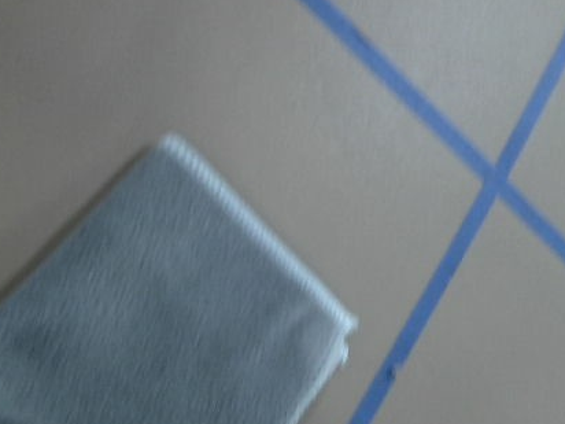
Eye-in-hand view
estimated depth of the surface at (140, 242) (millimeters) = 246
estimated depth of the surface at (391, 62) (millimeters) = 298
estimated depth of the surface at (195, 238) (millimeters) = 255
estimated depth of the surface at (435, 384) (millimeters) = 301
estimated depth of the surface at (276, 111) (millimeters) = 273
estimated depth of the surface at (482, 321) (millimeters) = 314
